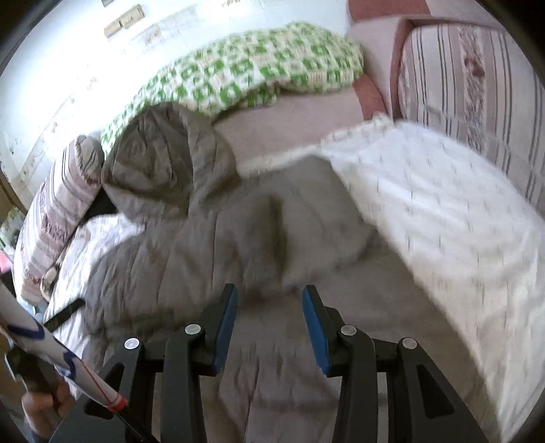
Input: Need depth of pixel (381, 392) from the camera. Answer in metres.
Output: 0.120 m.
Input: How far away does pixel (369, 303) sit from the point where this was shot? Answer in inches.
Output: 6.7 in.
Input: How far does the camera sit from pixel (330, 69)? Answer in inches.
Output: 13.7 in.
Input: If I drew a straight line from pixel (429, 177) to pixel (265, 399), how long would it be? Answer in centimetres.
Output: 41.0 cm.
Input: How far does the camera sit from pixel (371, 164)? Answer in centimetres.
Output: 35.2 cm.
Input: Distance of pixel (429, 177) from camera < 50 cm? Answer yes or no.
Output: Yes.
